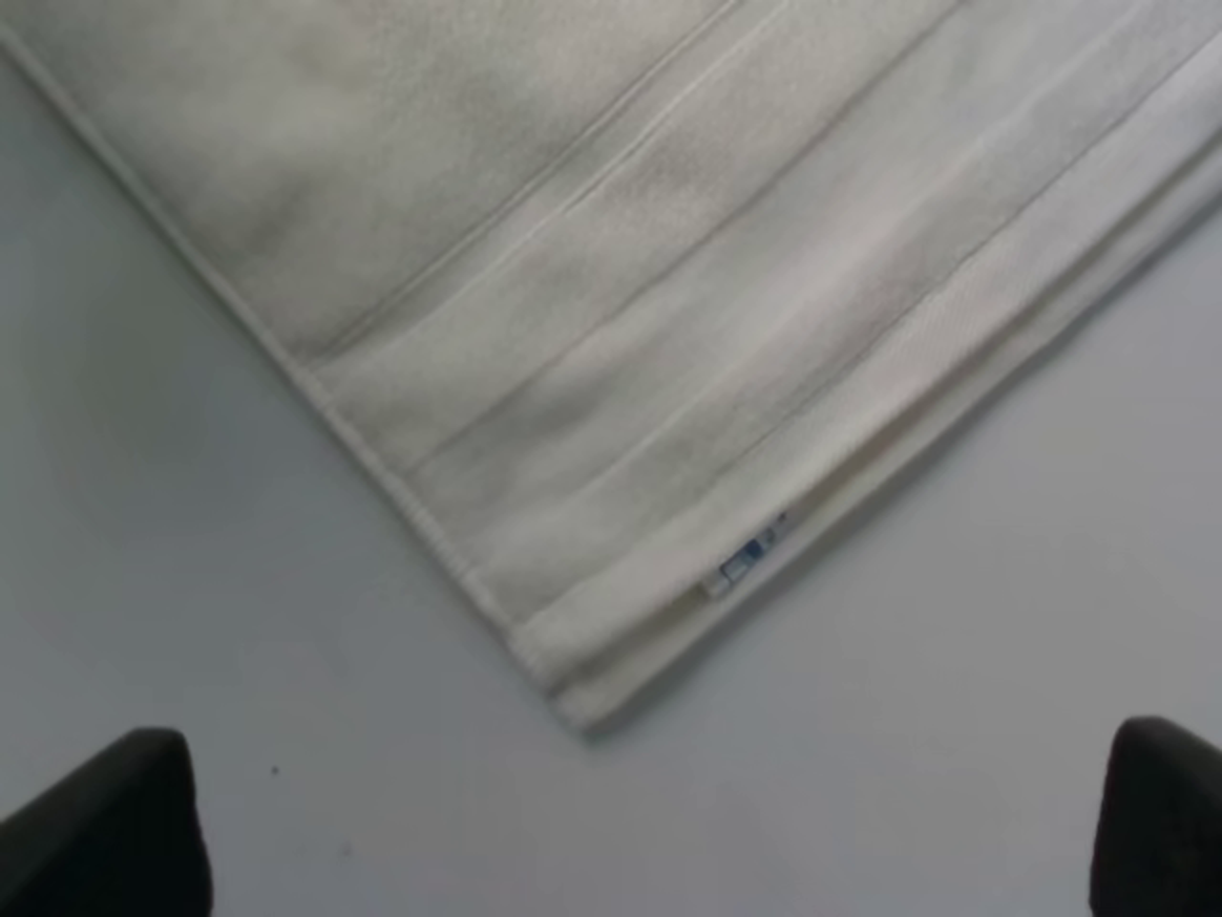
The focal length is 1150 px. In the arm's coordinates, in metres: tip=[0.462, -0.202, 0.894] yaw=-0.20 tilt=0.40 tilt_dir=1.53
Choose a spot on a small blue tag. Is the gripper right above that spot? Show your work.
Small blue tag: pixel (743, 562)
Spot straight below the gripper: (670, 594)
Gap right in the picture ≈ 0.019 m
Gap up in the picture ≈ 0.008 m
Picture right, in the arm's axes = (cos(yaw), sin(yaw)) = (cos(-0.20), sin(-0.20)) = (0.980, -0.199)
Picture up, in the arm's axes = (-sin(yaw), cos(yaw)) = (0.199, 0.980)
Move = gap right × picture right + gap up × picture up = 0.019 × (0.980, -0.199) + 0.008 × (0.199, 0.980) = (0.020, 0.004) m
Target = tip + move = (0.462, -0.202) + (0.020, 0.004) = (0.482, -0.198) m
Distance to move = √(0.020² + 0.004²) = 0.02040 m
Lined up (within 0.02 m)? 0.02040 ≥ 0.02, so no
